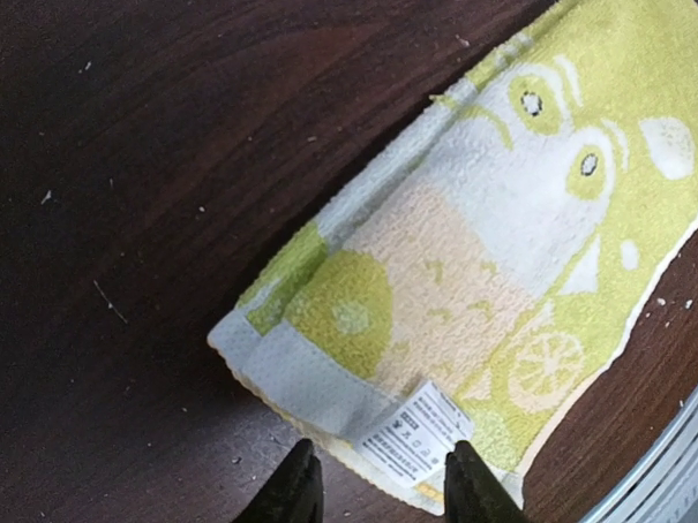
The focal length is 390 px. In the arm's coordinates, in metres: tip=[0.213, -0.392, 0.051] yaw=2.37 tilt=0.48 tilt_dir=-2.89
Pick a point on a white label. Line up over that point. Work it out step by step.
White label: pixel (408, 445)
Spot straight below the gripper: (365, 426)
Offset right in the image ≈ 0.014 m
Offset up in the image ≈ -0.009 m
Image right, in the arm's axes = (cos(yaw), sin(yaw)) = (cos(2.37), sin(2.37)) = (-0.717, 0.697)
Image up, in the arm's axes = (-sin(yaw), cos(yaw)) = (-0.697, -0.717)
Move = offset right × image right + offset up × image up = 0.014 × (-0.717, 0.697) + (-0.009) × (-0.697, -0.717) = (-0.004, 0.016) m
New position = tip + move = (0.213, -0.392) + (-0.004, 0.016) = (0.209, -0.376) m
Length of the move = √((-0.004)² + 0.016²) = 0.016 m
Lined up already (within 0.02 m)? 0.016 < 0.02, so yes
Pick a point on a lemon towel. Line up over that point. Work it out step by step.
Lemon towel: pixel (488, 263)
Spot straight below the gripper: (365, 426)
Offset right in the image ≈ 0.042 m
Offset up in the image ≈ 0.050 m
Image right, in the arm's axes = (cos(yaw), sin(yaw)) = (cos(2.37), sin(2.37)) = (-0.717, 0.697)
Image up, in the arm's axes = (-sin(yaw), cos(yaw)) = (-0.697, -0.717)
Move = offset right × image right + offset up × image up = 0.042 × (-0.717, 0.697) + 0.050 × (-0.697, -0.717) = (-0.065, -0.007) m
New position = tip + move = (0.213, -0.392) + (-0.065, -0.007) = (0.148, -0.399) m
Length of the move = √((-0.065)² + (-0.007)²) = 0.065 m
Lined up already (within 0.02 m)? 0.065 ≥ 0.02, so no
